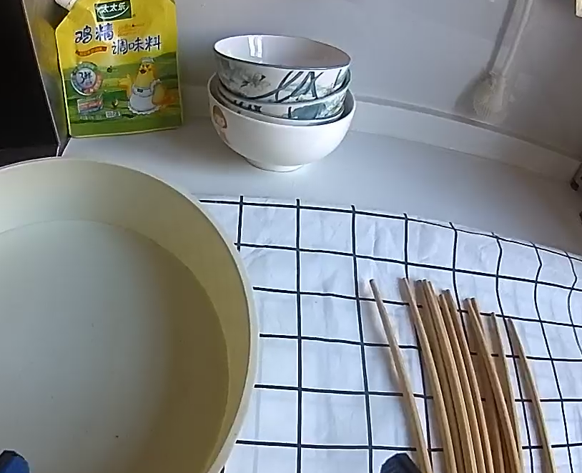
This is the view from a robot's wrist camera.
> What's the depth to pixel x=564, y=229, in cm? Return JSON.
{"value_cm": 47.5}
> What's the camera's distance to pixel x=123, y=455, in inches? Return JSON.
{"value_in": 8.1}
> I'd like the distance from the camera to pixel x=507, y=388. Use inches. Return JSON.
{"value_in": 12.0}
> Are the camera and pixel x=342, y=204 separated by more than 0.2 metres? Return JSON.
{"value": true}
